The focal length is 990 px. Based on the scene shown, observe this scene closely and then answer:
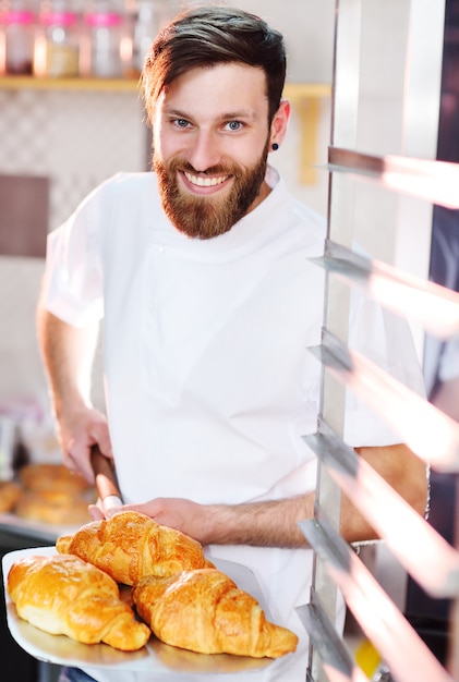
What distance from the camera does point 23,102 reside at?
11.8 ft

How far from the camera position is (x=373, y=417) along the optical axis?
4.50 ft

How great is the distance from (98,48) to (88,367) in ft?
4.77

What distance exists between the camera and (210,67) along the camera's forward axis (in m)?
1.43

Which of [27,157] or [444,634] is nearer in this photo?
[444,634]

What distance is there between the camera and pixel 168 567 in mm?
1077

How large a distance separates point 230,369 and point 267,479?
0.62ft

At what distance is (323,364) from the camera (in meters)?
0.84

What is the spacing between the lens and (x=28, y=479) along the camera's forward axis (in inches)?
127

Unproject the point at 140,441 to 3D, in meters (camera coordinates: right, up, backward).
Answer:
(-0.15, -0.17, -1.67)

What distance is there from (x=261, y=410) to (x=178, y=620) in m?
0.69

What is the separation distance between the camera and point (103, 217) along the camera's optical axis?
1934 millimetres

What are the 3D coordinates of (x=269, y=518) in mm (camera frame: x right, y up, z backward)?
(62, -273, -1527)

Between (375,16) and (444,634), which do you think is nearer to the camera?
(444,634)

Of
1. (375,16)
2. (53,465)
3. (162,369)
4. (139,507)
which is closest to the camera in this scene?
(139,507)

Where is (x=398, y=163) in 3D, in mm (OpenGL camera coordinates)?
(109, 114, -638)

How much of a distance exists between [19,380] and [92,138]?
943mm

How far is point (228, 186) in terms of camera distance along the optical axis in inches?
59.6

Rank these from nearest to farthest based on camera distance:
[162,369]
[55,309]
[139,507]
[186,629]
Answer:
[186,629] < [139,507] < [162,369] < [55,309]

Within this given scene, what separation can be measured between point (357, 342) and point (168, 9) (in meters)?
2.13

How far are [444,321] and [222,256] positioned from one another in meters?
1.13

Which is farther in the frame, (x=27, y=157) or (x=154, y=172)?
(x=27, y=157)

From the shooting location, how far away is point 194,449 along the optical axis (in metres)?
1.61
